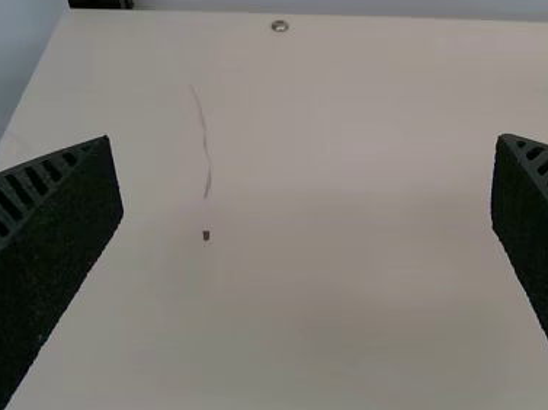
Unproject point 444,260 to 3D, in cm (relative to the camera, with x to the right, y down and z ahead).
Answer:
(9.3, 3.1, 30.5)

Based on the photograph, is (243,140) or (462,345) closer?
(462,345)

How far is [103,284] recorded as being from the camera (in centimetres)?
29.9

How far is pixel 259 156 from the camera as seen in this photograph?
35.6 cm

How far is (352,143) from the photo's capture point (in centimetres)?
36.3

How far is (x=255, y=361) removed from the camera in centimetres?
27.2

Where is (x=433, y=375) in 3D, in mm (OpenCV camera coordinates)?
(75, 79, 266)

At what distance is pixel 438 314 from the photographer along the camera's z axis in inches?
11.23

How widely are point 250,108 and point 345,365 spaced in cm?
18.6

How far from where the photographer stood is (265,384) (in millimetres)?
266

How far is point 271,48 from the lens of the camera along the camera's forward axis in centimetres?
42.8

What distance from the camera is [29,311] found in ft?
0.340

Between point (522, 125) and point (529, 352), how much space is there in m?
0.170

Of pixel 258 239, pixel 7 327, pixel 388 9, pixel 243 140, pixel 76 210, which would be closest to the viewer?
pixel 7 327

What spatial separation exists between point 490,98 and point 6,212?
36.0 cm

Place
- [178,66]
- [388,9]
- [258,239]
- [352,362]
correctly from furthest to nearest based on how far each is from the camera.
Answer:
[388,9]
[178,66]
[258,239]
[352,362]

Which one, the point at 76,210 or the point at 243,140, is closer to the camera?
the point at 76,210

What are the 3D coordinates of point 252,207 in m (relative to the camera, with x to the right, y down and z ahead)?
(-0.012, 0.001, 0.329)

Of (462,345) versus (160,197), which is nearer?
(462,345)

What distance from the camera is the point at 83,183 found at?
0.395ft

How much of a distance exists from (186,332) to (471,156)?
20.5 cm

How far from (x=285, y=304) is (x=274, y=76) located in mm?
183

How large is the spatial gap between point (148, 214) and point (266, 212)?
0.065 m
